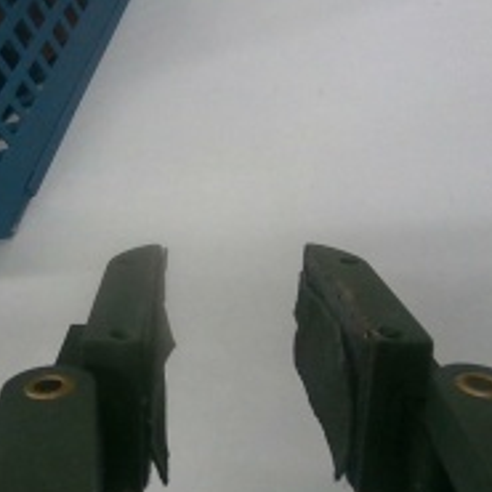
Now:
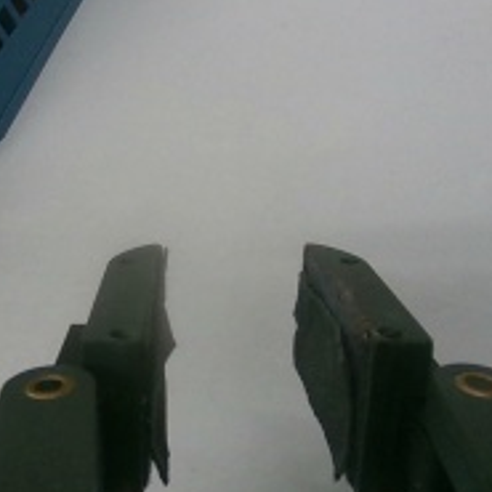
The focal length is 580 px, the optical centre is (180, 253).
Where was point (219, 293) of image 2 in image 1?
[265, 392]
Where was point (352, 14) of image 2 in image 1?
[388, 86]
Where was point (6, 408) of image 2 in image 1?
on the gripper
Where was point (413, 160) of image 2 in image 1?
[457, 261]
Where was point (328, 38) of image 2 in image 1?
[365, 111]
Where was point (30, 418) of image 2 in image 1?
on the gripper
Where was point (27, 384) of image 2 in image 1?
on the gripper
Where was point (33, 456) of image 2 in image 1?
on the gripper
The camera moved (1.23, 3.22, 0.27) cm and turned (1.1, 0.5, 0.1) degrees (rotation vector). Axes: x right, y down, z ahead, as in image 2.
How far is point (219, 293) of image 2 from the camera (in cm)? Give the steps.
In image 1: (265, 392)
Lens distortion: small
Corrected for the turn = (265, 392) rotated by (-1.1, -0.5, -0.1) degrees = (260, 404)
Disparity in y = 404 − 293 = 111 px
Pixels from centre = 404 − 253 = 151 px
Depth = (focal length × move down − pixels from centre × move ahead) ÷ disparity = (580 × 3.22 − 151 × 0.27) ÷ 111 = (1867.6 − 40.77) ÷ 111 = 1826.83 ÷ 111 = 16.5 cm
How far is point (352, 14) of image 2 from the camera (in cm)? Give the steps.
In image 1: (388, 86)
Lens distortion: small
Corrected for the turn = (388, 86) rotated by (-1.1, -0.5, -0.1) degrees = (381, 98)
Disparity in y = 98 − 14 = 84 px
Pixels from centre = 98 − 253 = -155 px
Depth = (focal length × move down − pixels from centre × move ahead) ÷ disparity = (580 × 3.22 − (-155) × 0.27) ÷ 84 = (1867.6 − (-41.85)) ÷ 84 = 1909.45 ÷ 84 = 22.7 cm
